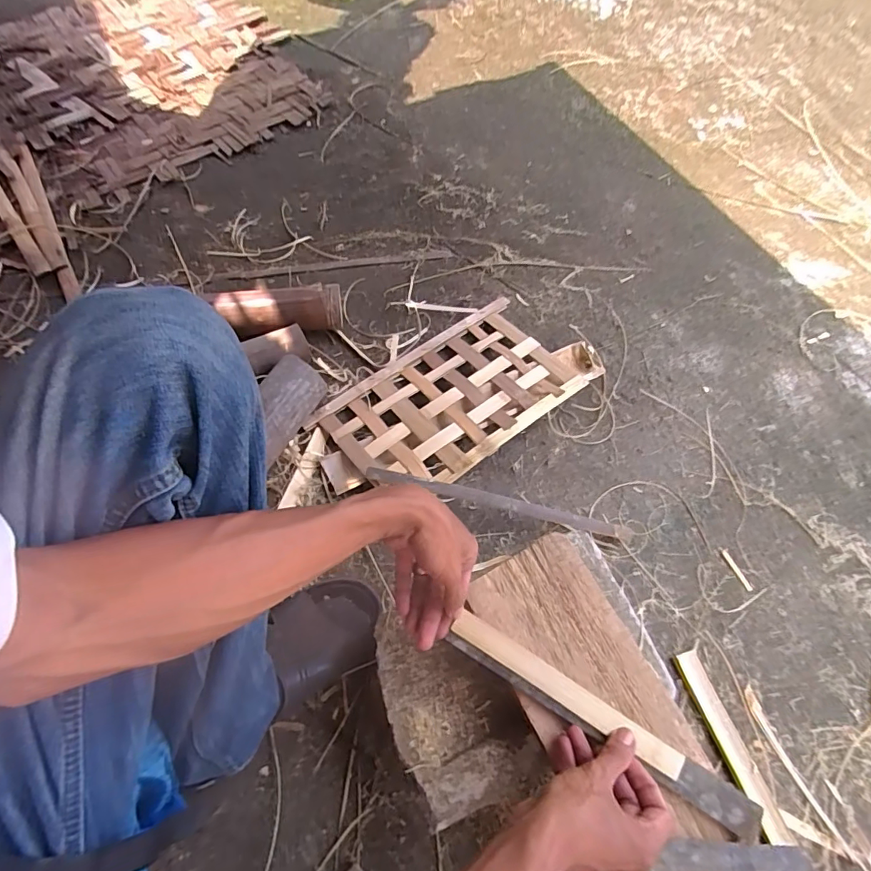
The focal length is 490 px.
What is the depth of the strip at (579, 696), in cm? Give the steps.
Opposite edges: (453, 624), (682, 768)
Real span ≈ 24.7 cm
Apparent span = √((682 - 453)² + (768 - 624)²) = 271 px
Distance = focal length · real span / apparent span = 490 · 24.7 / 271 = 44.7 cm
